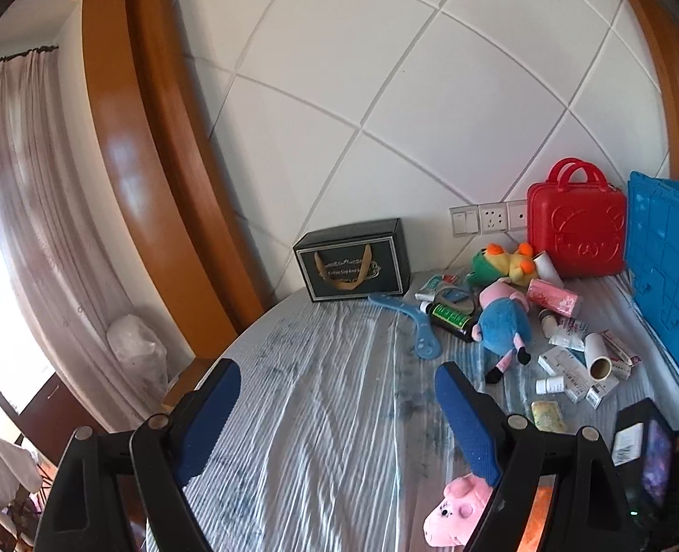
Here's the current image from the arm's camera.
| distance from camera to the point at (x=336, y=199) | 78 centimetres |
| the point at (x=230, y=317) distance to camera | 91 centimetres |
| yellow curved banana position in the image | Not in this picture |
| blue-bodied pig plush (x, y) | (x=506, y=318) |
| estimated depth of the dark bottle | 53 centimetres |
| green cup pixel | No green cup in this image |
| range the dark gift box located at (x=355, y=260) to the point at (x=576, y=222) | 57 centimetres |
